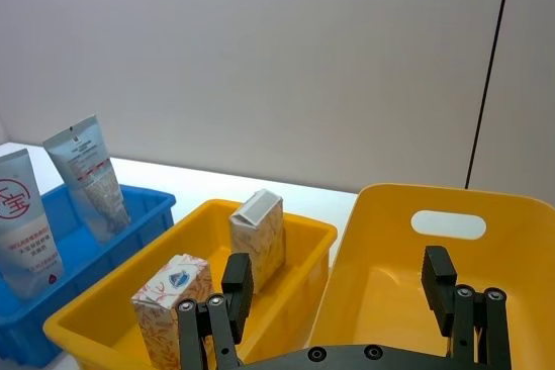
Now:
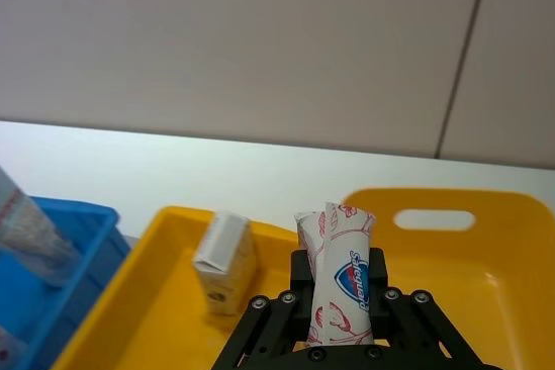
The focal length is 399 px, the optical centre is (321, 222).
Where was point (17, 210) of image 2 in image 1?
[103, 172]
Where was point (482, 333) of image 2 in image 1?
hidden
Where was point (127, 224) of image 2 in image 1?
hidden
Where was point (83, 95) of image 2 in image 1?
[169, 135]
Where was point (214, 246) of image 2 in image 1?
[250, 207]
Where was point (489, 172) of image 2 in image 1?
hidden
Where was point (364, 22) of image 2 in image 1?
[396, 75]
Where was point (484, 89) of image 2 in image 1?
[499, 135]
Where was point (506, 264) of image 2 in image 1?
[521, 279]
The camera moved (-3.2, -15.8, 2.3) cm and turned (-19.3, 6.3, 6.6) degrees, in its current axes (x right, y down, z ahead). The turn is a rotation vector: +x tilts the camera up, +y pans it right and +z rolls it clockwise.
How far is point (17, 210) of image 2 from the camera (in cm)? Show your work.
Match in image 1: (103, 172)
Lens distortion: small
Corrected for the turn = (103, 172) rotated by (19.3, -6.3, -6.6) degrees = (2, 48)
Parallax in y = 48 - 210 = -162 px
Pixels from centre = 48 - 222 = -174 px
Depth = (focal length · move down - pixels from centre · move ahead) / parallax = (399 · (-15.8) - (-174) · 2.3) / (-162) = (-6304.2 - (-400.2)) / (-162) = -5904 / (-162) = 36.4 cm
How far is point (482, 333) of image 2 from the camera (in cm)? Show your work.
Match in image 1: hidden, so can't triangulate
Depth ≈ 41.8 cm
